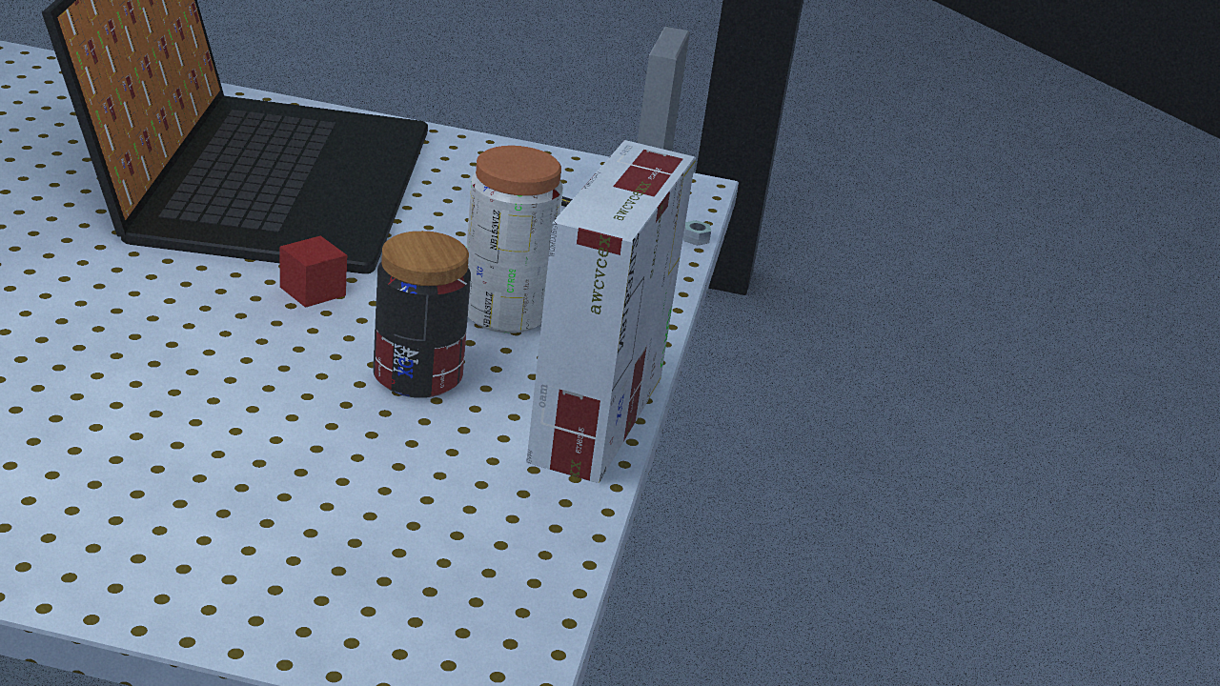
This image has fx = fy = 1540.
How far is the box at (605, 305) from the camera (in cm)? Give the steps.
Physical size ≈ 26.2 cm
Endpoints: (578, 478), (631, 142)
Size in pixels = √((631 − 578)² + (478 − 142)²) = 340 px
Depth = focal length × physical size / size in pixels = 1540 × 26.2 / 340 = 118.7 cm
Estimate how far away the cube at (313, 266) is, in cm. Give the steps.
Physical size ≈ 5.9 cm
Endpoints: (313, 238), (313, 305)
Size in pixels = 305 − 238 = 67 px
Depth = focal length × physical size / size in pixels = 1540 × 5.9 / 67 = 135.6 cm
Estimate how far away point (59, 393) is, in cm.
118.2
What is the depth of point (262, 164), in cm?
153.9
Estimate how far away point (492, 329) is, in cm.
133.2
